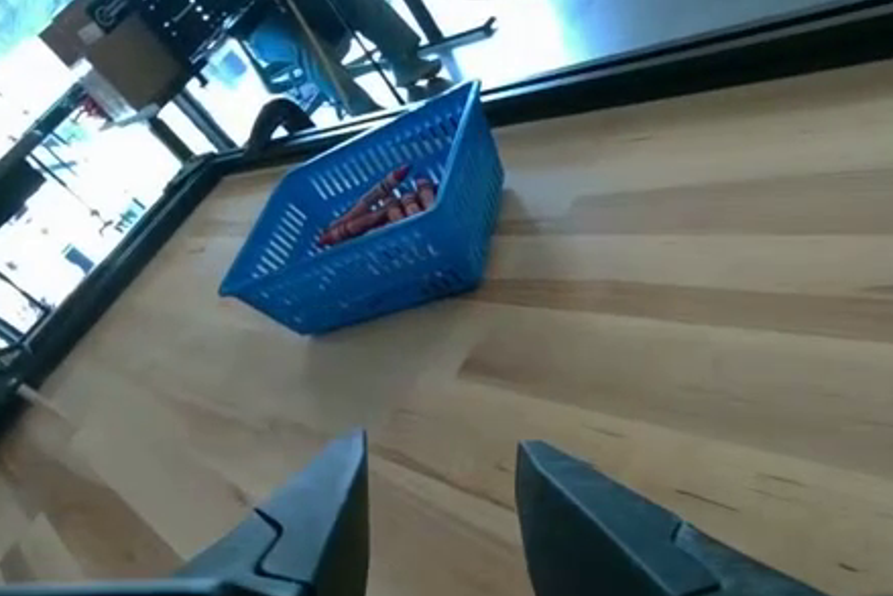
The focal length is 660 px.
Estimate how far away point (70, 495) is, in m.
0.459
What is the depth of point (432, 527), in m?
0.251
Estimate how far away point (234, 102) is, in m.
3.676
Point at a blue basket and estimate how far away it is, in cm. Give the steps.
Position in the image: (318, 287)
Endpoints: (243, 298), (501, 169)
Size in pixels = √((501 - 243)² + (298 - 169)²) = 288 px
Actual size ≈ 15.8 cm
Distance from the camera = focal length · actual size / size in pixels = 660 · 15.8 / 288 = 36.2 cm
